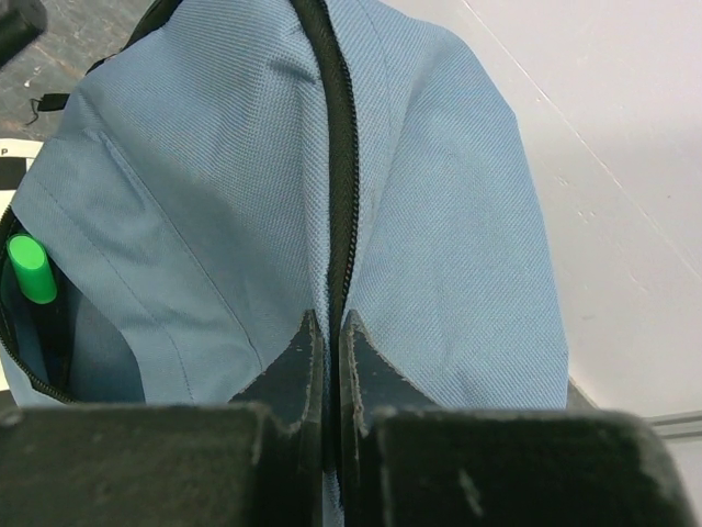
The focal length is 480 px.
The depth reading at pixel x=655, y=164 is 55 cm.
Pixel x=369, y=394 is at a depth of 8 cm.
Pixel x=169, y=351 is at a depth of 26 cm.
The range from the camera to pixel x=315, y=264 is 15 cm.
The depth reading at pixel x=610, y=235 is 62 cm.
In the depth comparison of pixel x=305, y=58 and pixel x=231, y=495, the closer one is pixel x=231, y=495.
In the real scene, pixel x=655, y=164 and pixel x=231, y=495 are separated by 64 cm, point to point.
